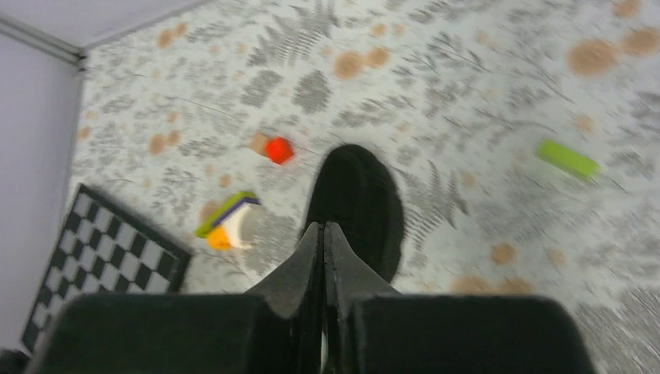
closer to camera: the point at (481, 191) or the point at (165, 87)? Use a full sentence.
Out of the point at (481, 191) and the point at (165, 87), closest to the camera is the point at (481, 191).
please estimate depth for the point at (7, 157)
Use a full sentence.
The point at (7, 157) has a depth from the camera of 70.3 cm.
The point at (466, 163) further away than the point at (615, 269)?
Yes.
